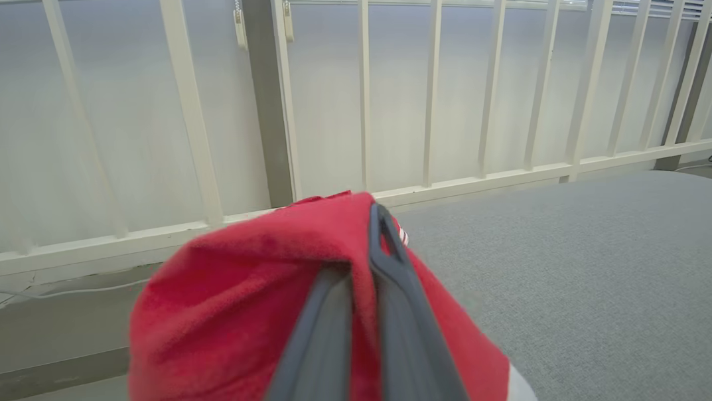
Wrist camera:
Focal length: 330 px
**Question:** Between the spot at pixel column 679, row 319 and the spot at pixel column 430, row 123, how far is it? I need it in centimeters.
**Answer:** approx 68.1 cm

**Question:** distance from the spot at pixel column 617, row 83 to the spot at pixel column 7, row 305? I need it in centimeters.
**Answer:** roughly 194.1 cm

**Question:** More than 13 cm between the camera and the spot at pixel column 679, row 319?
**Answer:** yes

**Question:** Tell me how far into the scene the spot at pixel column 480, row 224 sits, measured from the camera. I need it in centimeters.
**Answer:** The spot at pixel column 480, row 224 sits about 46.5 cm away.

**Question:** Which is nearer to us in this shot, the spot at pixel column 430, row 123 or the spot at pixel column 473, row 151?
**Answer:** Pretty sure it's the spot at pixel column 430, row 123.

